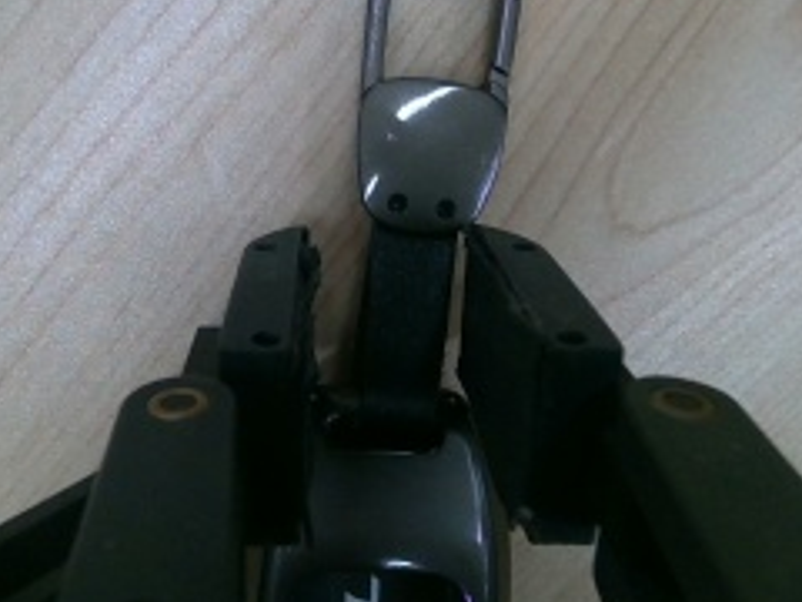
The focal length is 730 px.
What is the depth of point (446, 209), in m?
0.091
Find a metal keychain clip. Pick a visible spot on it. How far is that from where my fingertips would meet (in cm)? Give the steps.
Where the fingertips would meet: at (376, 296), depth ≈ 11.4 cm
Metal keychain clip: at (429, 122), depth ≈ 8.8 cm
Ahead = object depth - fingertip depth = 8.8 - 11.4 = -2.6 cm
Right of the fingertips ≈ 0.4 cm
Down from the fingertips ≈ -2.3 cm
Total distance = √(ahead² + right² + down²) = √((-2.6)² + 0.4² + (-2.3)²) = 3.5 cm
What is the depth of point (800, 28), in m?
0.106
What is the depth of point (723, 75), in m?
0.108
